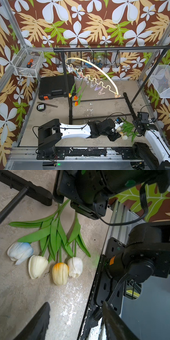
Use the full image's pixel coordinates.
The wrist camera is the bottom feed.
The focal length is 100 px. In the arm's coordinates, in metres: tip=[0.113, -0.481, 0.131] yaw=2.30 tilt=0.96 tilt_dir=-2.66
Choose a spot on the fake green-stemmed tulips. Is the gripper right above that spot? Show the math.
Fake green-stemmed tulips: pixel (37, 266)
Spot straight below the gripper: (58, 305)
Offset right in the picture ≈ -0.050 m
Offset up in the picture ≈ 0.064 m
Picture right, in the arm's axes = (cos(yaw), sin(yaw)) = (cos(2.30), sin(2.30)) = (-0.666, 0.746)
Picture up, in the arm's axes = (-sin(yaw), cos(yaw)) = (-0.746, -0.666)
Move = offset right × picture right + offset up × picture up = -0.050 × (-0.666, 0.746) + 0.064 × (-0.746, -0.666) = (-0.014, -0.080) m
New position = tip + move = (0.113, -0.481) + (-0.014, -0.080) = (0.099, -0.561) m
Length of the move = √((-0.014)² + (-0.080)²) = 0.081 m
Lined up (within 0.02 m)? 0.081 ≥ 0.02, so no
